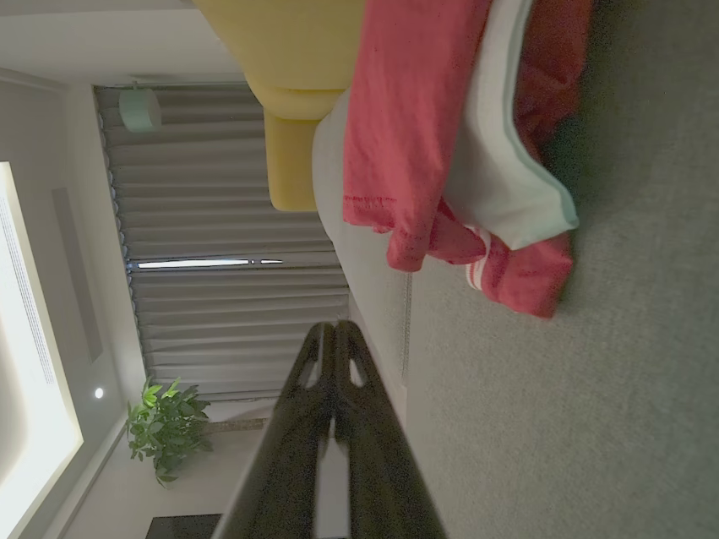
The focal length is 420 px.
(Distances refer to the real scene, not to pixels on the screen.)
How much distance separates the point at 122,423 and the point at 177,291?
56.04 inches

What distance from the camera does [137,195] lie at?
138.01 inches

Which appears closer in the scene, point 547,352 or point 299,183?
point 547,352

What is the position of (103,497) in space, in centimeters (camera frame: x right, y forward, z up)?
(-198.0, 293.6, -176.1)

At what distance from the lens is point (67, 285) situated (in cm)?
316.7

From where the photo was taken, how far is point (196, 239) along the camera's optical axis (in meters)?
3.678

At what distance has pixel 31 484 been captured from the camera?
8.828 ft

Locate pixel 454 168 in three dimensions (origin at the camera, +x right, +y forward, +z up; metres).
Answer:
(0.039, 0.176, 0.041)

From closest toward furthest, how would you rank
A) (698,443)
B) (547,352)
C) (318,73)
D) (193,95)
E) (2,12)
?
1. (698,443)
2. (547,352)
3. (318,73)
4. (2,12)
5. (193,95)

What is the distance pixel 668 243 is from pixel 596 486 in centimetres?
9.3

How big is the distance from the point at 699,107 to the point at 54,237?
12.536 ft

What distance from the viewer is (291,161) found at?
276.4cm

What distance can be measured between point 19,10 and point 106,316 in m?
2.838

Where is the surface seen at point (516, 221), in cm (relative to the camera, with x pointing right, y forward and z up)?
(6.1, 17.0, 1.8)

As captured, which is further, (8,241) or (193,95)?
(193,95)

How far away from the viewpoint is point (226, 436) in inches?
138.85

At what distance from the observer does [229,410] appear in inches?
156.77

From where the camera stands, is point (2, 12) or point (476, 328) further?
point (2, 12)

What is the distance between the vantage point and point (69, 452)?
300.6cm

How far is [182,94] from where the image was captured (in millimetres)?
3358

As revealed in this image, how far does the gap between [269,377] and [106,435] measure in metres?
1.603

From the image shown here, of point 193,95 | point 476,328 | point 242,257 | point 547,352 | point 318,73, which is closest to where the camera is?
point 547,352

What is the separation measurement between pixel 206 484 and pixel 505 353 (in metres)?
3.523
